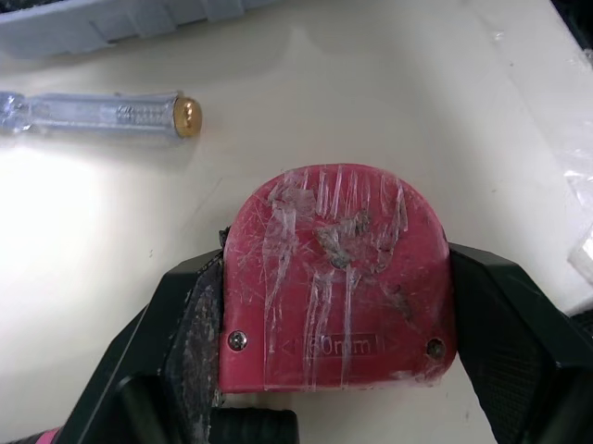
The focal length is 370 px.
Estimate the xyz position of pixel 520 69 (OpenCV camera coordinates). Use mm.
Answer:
(76, -53, 125)

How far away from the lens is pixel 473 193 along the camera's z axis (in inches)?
4.28

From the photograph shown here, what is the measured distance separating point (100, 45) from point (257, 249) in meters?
0.10

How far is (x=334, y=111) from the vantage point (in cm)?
11.8

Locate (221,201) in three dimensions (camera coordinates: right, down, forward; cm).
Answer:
(-2.3, -0.7, 10.8)

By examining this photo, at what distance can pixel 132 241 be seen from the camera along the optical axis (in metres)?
0.11

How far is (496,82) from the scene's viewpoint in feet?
0.40

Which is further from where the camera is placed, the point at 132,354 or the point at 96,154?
the point at 96,154

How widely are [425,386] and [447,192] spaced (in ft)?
0.18

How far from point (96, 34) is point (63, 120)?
0.111 feet

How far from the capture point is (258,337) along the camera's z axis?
83mm

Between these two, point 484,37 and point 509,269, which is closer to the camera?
point 509,269

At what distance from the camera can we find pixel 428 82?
123mm

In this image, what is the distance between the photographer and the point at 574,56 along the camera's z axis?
126 millimetres

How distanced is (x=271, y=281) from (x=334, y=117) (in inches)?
2.35

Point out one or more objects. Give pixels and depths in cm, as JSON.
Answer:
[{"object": "tape measure", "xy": [338, 278], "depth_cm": 8.5}]

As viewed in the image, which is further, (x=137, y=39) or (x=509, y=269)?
(x=137, y=39)

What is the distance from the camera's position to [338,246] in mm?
87
